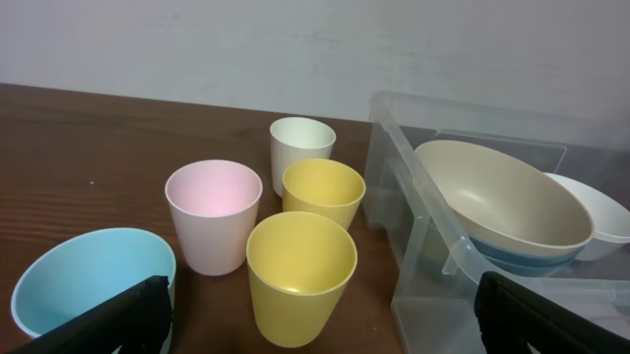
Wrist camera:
Tell me the along-axis distance from the gripper's tips to the pink cup at pixel (213, 188). (Unit: centimeters) Return JSON.
Answer:
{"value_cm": 18.9}
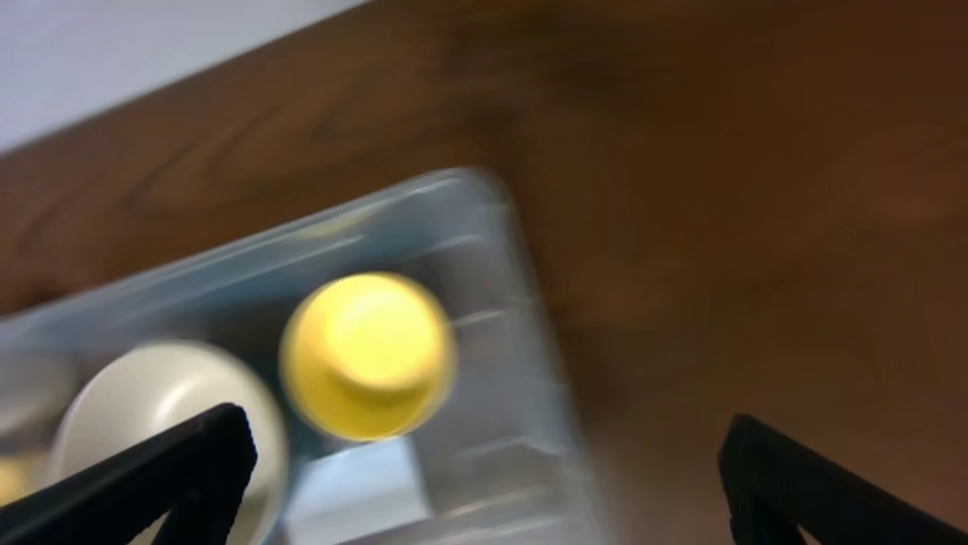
Tell me the along-axis distance from the gripper's tips to the container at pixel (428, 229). (Unit: centimeters) Return JSON.
Answer:
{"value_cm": 28.3}
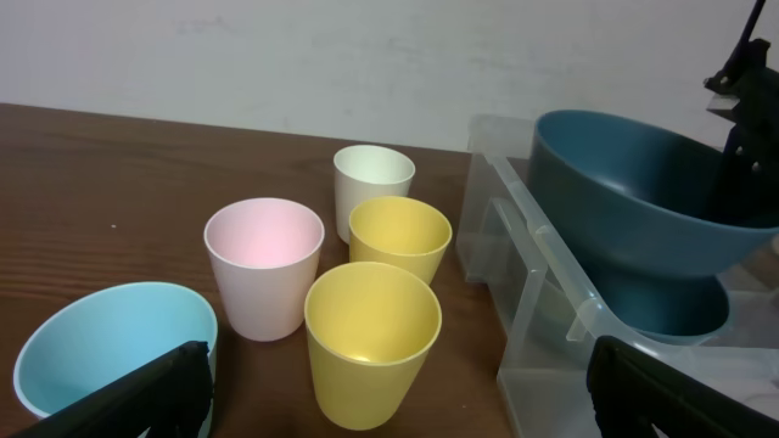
Tell me the along-axis distance from the gripper's tips to the blue cup at pixel (130, 321). (Unit: centimeters) Return JSON.
Answer:
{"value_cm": 9.2}
